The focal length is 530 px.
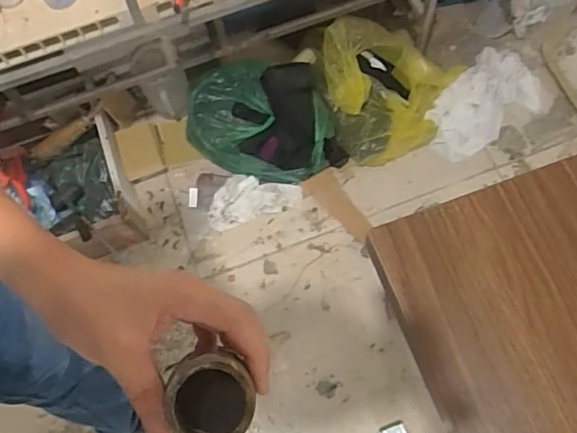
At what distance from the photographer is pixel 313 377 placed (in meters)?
1.206

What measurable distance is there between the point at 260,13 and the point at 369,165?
0.562 metres

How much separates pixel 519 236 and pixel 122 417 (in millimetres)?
844

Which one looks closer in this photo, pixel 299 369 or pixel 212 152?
pixel 299 369

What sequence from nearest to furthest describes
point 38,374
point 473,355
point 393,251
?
point 473,355 → point 393,251 → point 38,374

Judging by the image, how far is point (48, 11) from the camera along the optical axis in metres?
1.030

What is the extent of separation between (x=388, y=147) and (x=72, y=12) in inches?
30.46

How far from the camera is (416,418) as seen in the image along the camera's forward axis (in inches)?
45.15

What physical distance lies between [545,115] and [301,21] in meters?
0.690

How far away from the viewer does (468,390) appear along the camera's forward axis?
0.405m

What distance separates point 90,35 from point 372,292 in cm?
82.5

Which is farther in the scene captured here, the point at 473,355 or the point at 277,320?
the point at 277,320

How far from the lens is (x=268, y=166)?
4.364 ft

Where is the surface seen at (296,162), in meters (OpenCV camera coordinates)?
(0.020, -0.135, 1.329)

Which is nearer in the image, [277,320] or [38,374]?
[38,374]

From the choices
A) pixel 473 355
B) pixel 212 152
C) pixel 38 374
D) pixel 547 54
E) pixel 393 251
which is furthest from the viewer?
pixel 547 54

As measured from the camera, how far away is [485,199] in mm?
467

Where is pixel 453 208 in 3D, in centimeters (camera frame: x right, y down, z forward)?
(14.5, -0.7, 46.8)

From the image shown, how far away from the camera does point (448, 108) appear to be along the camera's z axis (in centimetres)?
141.9

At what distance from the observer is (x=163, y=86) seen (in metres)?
1.323

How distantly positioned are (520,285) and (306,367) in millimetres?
837

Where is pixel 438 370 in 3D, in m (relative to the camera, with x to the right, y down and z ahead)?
(0.117, 0.120, 0.416)

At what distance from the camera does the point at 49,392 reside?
0.800 metres
